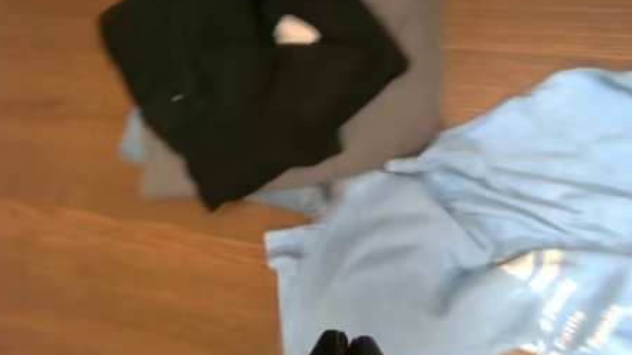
Question: Please report the distance between the lens and the spot at pixel (411,83). Answer in centimeters. A rough figure will do. Leave out the unit.
Answer: 39

Question: For this image, determine the depth of the spot at pixel (334,195). Answer in centimeters. A rough figure will do. Leave out the unit.
Answer: 45

Question: From the camera, how far is the spot at pixel (431,311)? Answer in centimeters. A rough figure will do. Leave out the unit.
Answer: 41

Question: What's the depth of the spot at pixel (504,12) in this frame? Answer in centimeters. A rough figure will do. Leave out the unit.
Answer: 43

